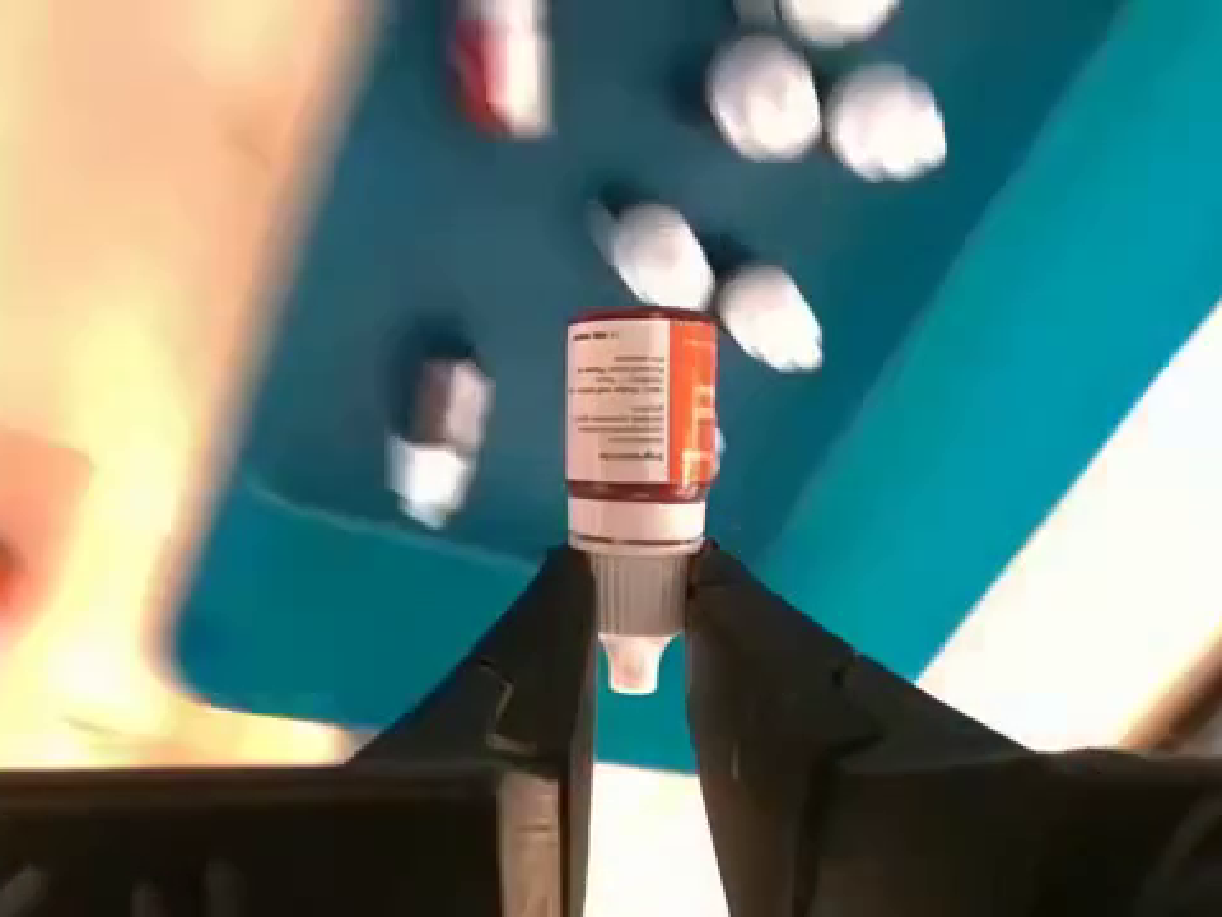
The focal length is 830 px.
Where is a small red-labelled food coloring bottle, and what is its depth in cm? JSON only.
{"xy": [640, 436], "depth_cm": 9.8}
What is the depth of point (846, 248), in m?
0.225
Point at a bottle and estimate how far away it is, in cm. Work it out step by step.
Location: (767, 103)
Edge pixels: (709, 104), (815, 91)
Span in pixels = √((815 - 709)² + (104 - 91)²) = 107 px
Real span ≈ 2.1 cm
Depth = focal length × real span / span in pixels = 830 × 2.1 / 107 = 16.3 cm
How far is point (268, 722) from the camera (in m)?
0.266
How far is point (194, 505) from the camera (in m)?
0.221
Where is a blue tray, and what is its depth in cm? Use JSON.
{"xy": [961, 383], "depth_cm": 25.7}
